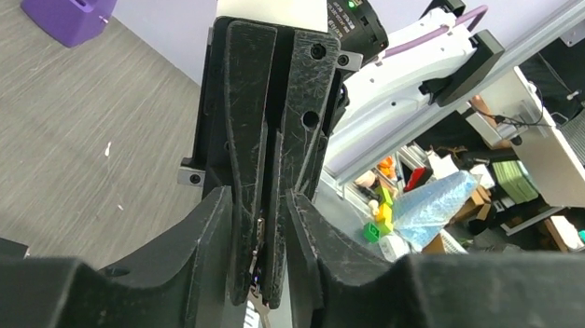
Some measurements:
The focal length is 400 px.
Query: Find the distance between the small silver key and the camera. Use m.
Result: 0.158
